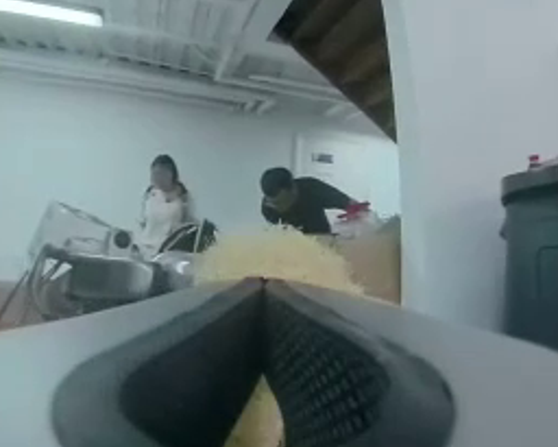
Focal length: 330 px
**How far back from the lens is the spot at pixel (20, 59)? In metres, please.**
2.32 m

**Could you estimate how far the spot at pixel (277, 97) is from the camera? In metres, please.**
3.25 m

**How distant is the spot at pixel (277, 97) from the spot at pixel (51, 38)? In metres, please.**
2.43 m

